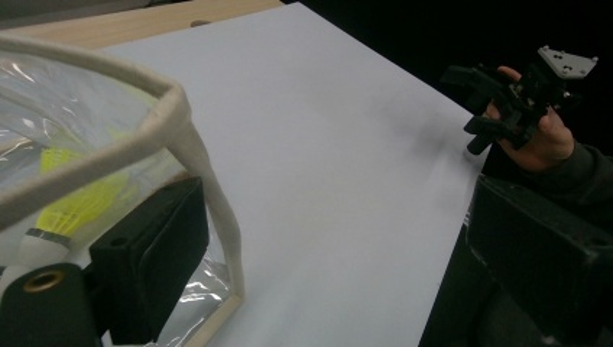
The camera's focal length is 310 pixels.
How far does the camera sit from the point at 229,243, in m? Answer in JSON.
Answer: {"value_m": 0.175}
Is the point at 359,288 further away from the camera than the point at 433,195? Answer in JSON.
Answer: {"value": false}
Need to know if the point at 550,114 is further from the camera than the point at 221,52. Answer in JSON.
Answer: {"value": false}
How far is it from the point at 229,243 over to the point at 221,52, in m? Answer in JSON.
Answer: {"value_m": 0.382}
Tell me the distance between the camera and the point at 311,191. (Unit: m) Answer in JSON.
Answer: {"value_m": 0.364}
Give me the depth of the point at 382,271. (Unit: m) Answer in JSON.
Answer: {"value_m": 0.328}
